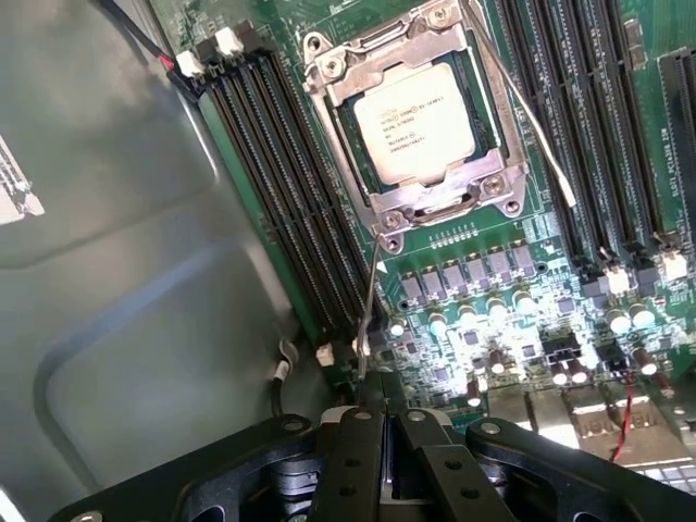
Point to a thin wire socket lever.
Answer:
(373, 280)

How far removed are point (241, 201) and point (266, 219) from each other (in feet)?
0.06

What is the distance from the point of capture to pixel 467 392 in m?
0.23

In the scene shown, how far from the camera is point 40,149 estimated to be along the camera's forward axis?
0.12 m

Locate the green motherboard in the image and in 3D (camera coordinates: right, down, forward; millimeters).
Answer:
(522, 360), at (88, 48, 215)

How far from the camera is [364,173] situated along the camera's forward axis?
0.20 meters

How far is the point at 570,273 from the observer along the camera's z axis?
7.62 inches

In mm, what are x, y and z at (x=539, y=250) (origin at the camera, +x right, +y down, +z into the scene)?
(87, -7, 192)

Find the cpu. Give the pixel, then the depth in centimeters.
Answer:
[415,122], 17.7 centimeters

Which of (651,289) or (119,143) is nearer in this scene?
(119,143)

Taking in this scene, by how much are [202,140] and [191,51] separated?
1.54 inches

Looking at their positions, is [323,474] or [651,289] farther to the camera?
[651,289]

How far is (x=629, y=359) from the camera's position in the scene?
7.87 inches

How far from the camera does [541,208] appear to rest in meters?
0.19

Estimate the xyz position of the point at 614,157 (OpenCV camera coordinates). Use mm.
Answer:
(107, -44, 170)

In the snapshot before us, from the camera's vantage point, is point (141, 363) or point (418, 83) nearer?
point (141, 363)

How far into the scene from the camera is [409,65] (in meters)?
0.17

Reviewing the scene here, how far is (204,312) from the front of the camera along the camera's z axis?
17.4 centimetres

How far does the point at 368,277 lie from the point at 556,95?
11.3 centimetres

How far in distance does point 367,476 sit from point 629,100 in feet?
0.55
